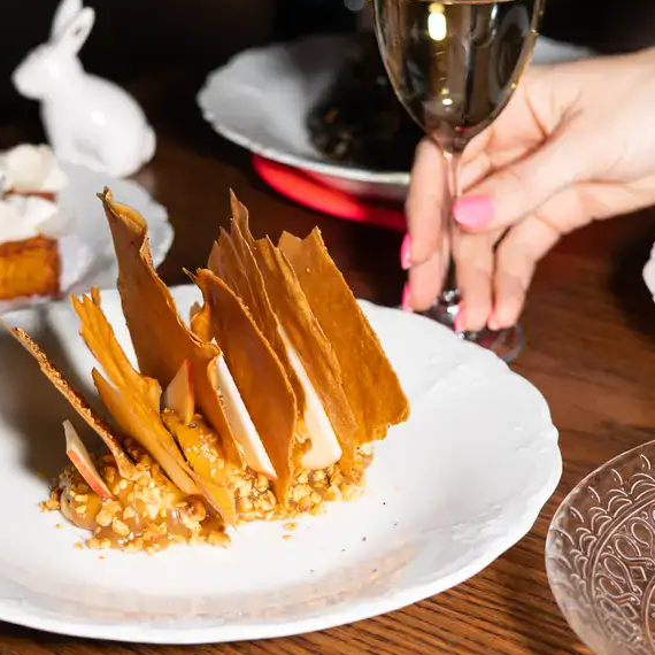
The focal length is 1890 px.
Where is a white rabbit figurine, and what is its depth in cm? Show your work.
Position in the image: (83, 100)
Opposite edges: (51, 27), (124, 176)
Apparent size = sqrt((124 - 51)^2 + (176 - 27)^2) = 166 px
Real size: about 9.1 cm
Depth = focal length * real size / apparent size = 1890 * 9.1 / 166 = 103.6 cm
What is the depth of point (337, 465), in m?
0.702
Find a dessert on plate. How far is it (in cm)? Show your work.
Position in the image: (221, 393)
Opposite edges: (45, 507), (355, 300)
Apparent size = sqrt((355 - 45)^2 + (507 - 300)^2) = 373 px
Real size: about 13.4 cm
Depth = focal length * real size / apparent size = 1890 * 13.4 / 373 = 67.9 cm
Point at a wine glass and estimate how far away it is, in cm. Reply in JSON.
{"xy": [459, 51], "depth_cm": 78.9}
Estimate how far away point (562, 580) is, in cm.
61.1
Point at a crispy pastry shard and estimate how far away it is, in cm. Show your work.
Position in the image: (162, 322)
Opposite edges: (100, 198), (233, 462)
Apparent size = sqrt((233 - 100)^2 + (462 - 198)^2) = 296 px
Real size: about 10.7 cm
Depth = focal length * real size / apparent size = 1890 * 10.7 / 296 = 68.3 cm
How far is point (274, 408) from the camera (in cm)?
67.1
